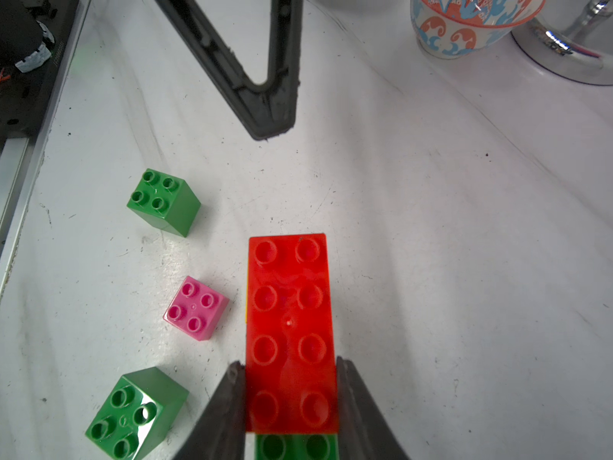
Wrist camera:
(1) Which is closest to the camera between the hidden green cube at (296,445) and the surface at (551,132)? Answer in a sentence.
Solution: Of the hidden green cube at (296,445) and the surface at (551,132), the one in front from the camera's view is the hidden green cube at (296,445).
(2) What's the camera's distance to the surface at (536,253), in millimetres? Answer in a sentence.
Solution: The range from the camera to the surface at (536,253) is 226 mm.
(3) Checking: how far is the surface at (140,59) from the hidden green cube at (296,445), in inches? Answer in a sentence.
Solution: In the real scene, the surface at (140,59) and the hidden green cube at (296,445) are separated by 14.1 in, point to point.
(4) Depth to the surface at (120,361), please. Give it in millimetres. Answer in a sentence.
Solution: The distance from the camera to the surface at (120,361) is 177 mm.
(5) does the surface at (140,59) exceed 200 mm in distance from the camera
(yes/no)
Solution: Yes
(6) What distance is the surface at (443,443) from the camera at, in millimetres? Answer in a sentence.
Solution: In this image, the depth of the surface at (443,443) is roughly 177 mm.
